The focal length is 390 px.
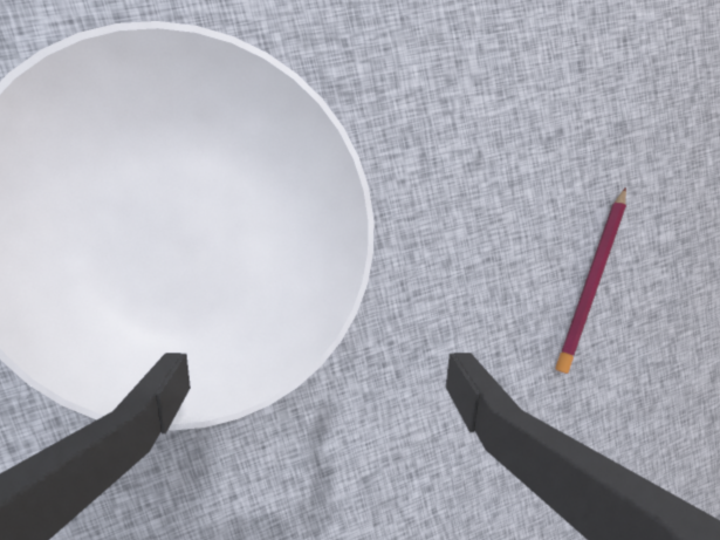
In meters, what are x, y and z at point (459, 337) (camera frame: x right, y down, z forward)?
(0.063, 0.045, 0.261)

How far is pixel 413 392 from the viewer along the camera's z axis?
0.254m

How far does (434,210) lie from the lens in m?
0.249

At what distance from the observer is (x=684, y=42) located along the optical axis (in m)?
0.296

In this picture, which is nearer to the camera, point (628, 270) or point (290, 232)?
point (290, 232)

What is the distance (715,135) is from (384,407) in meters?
0.311

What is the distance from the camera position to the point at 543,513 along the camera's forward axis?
0.962 ft

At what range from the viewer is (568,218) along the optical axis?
279mm

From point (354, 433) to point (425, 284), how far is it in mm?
104

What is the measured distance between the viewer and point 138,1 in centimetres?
19.0

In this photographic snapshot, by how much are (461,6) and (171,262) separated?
0.748 ft

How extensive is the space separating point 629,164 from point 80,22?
345mm

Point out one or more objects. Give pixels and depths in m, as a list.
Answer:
- pencil (591,284): 0.281 m
- bowl (158,220): 0.196 m

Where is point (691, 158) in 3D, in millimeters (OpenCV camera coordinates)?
(237, -80, 306)

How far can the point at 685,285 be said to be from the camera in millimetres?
315

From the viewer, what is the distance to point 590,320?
0.292 meters
